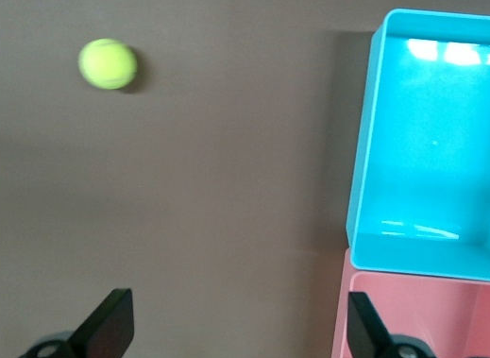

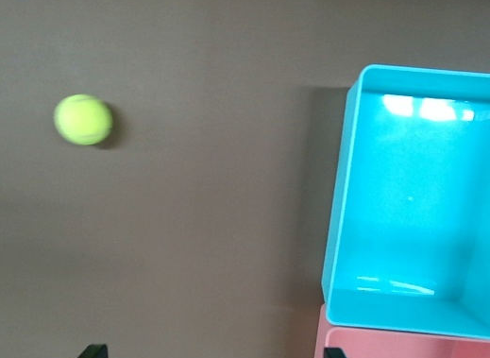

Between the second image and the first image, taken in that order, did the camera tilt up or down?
Down

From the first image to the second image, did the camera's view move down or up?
Up

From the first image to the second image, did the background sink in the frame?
Yes

